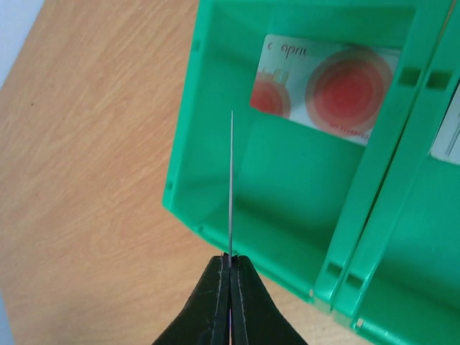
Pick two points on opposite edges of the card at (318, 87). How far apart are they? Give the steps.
Actual size ≈ 5.4 cm
Edge pixels: (306, 125), (334, 43)
Size in the image = √((334 - 306)² + (125 - 43)²) = 87 px
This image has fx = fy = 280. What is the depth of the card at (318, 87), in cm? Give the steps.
Distance = focal length × actual size / size in the image = 280 × 5.4 / 87 = 17.4 cm
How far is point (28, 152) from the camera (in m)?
0.491
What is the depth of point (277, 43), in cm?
19.9
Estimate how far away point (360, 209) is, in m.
0.121
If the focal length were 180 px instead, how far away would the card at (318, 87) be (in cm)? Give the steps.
Distance = focal length × actual size / size in the image = 180 × 5.4 / 87 = 11.2 cm
